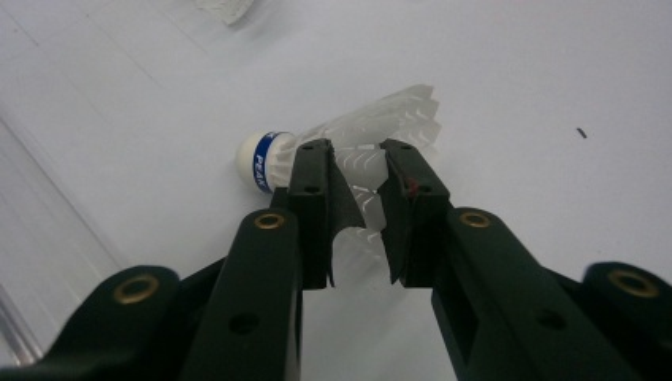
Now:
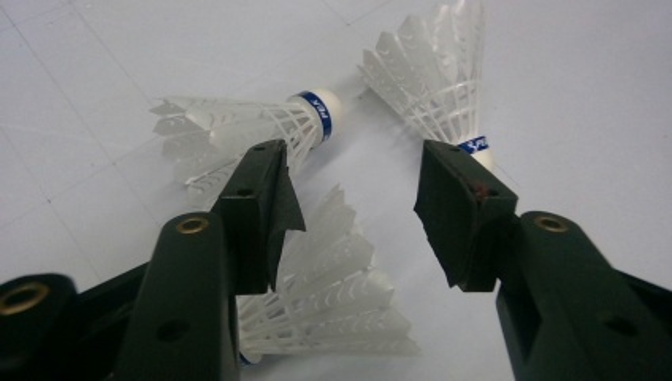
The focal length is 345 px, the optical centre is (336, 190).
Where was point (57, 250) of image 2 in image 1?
[99, 45]
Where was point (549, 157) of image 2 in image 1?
out of view
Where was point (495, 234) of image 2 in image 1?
on the gripper
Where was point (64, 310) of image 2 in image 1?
on the gripper
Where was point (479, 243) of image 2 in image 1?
on the gripper
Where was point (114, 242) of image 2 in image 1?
[142, 37]
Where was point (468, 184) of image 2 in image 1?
on the gripper
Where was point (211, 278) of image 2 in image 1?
on the gripper
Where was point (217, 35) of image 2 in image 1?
out of view
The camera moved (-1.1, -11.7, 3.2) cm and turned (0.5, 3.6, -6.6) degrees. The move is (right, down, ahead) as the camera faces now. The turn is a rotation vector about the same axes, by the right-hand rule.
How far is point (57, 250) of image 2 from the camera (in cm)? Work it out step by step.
Same point in image 1: (99, 45)
Lens distortion: small
Corrected for the turn = (99, 45) rotated by (-0.5, -3.6, 6.6) degrees = (86, 13)
Parallax in y = 13 - 250 = -237 px
Pixels from centre = 13 - 190 = -177 px
Depth = (focal length * move down - pixels from centre * move ahead) / parallax = (345 * (-11.7) - (-177) * 3.2) / (-237) = (-4036.5 - (-566.4)) / (-237) = -3470.1 / (-237) = 14.6 cm
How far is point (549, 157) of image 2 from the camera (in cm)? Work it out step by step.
Same point in image 1: out of view, so can't triangulate
Estimated depth ≈ 19.1 cm
